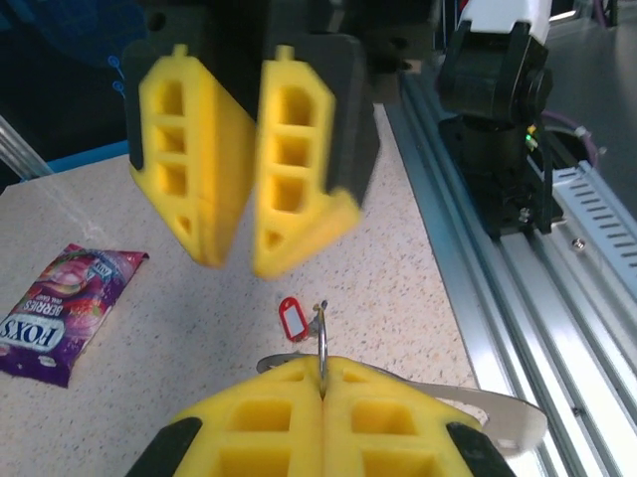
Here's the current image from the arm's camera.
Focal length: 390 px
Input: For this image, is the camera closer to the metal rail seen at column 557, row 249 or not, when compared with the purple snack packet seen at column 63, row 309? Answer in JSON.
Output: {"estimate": true}
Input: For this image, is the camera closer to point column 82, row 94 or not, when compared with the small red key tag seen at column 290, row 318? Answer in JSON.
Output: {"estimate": false}
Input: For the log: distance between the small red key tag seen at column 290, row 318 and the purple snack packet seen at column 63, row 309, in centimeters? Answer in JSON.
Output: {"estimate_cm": 25.4}
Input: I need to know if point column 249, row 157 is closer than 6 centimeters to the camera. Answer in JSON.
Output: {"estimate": false}
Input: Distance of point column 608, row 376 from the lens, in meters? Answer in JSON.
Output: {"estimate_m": 0.269}
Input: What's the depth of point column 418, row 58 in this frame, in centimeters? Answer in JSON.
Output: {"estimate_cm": 12.8}
